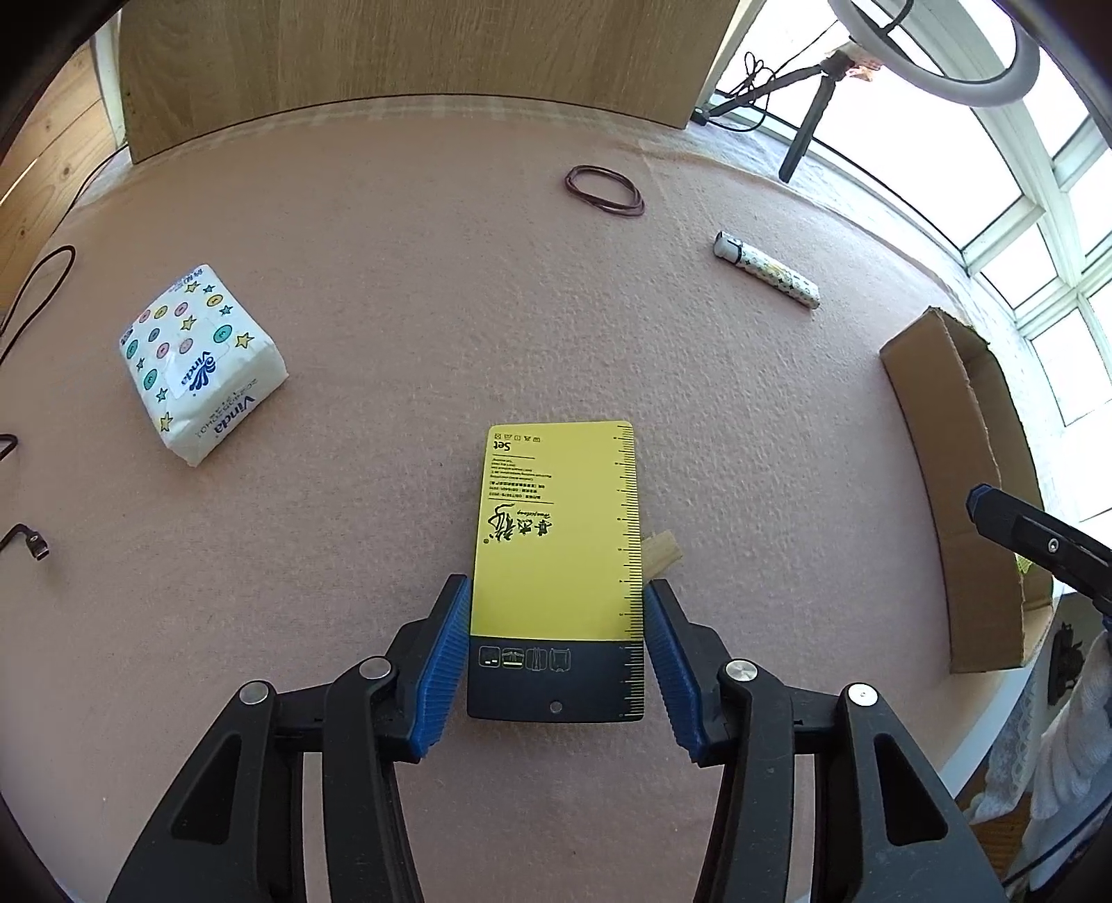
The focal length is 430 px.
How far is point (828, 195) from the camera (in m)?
0.365
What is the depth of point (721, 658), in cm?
8.3
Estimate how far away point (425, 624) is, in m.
0.094
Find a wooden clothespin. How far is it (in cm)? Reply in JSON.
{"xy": [664, 553], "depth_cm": 14.5}
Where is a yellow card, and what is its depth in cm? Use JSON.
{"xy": [560, 549], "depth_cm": 12.3}
